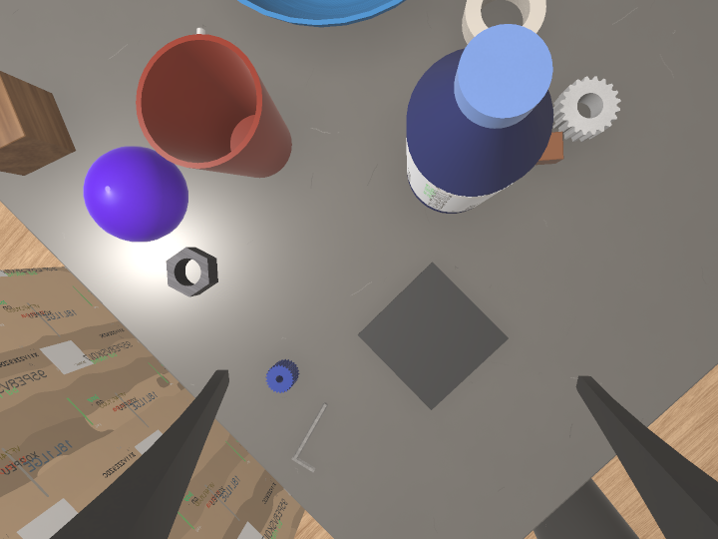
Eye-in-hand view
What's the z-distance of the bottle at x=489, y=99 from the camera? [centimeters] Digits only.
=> 15.0
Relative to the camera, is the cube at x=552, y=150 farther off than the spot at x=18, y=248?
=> no
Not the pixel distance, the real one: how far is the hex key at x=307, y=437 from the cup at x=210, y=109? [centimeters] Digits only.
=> 24.6
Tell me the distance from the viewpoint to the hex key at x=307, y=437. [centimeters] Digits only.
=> 34.9
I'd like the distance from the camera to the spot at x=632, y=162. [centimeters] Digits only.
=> 31.9
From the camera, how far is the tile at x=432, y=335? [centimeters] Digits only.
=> 33.4
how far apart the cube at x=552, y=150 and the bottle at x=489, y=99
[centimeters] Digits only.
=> 18.1
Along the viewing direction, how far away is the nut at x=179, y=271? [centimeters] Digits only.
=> 34.9
